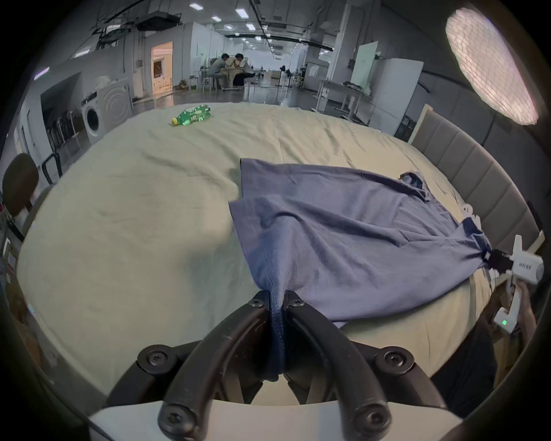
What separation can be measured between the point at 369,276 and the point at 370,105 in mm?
4105

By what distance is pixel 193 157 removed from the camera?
33.0 centimetres

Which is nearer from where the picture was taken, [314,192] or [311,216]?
[311,216]

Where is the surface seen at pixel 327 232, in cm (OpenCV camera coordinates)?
(7.0, 1.6, 21.2)

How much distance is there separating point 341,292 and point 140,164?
482 millimetres

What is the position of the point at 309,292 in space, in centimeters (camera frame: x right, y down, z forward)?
(3.3, 7.0, 14.9)

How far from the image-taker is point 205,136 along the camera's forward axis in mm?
410

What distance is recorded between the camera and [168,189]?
25.7cm

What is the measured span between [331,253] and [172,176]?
1.037 ft

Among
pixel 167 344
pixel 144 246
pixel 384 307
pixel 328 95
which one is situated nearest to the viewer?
pixel 167 344

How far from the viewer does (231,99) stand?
9.765 feet

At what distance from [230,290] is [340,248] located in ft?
0.466

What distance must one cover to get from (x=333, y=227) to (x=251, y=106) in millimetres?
793

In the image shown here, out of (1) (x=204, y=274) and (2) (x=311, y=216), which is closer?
(1) (x=204, y=274)

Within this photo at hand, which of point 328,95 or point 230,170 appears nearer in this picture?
point 230,170

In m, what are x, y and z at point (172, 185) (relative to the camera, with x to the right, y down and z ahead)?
(-0.194, -0.067, 0.264)

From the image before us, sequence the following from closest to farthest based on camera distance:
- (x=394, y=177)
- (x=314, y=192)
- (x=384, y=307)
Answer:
1. (x=384, y=307)
2. (x=314, y=192)
3. (x=394, y=177)

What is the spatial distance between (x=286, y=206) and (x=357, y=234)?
0.375ft

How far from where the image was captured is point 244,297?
6.70 inches

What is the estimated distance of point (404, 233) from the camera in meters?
0.232

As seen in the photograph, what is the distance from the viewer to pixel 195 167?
306 millimetres

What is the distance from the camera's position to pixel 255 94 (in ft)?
11.657

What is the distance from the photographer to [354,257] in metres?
0.187
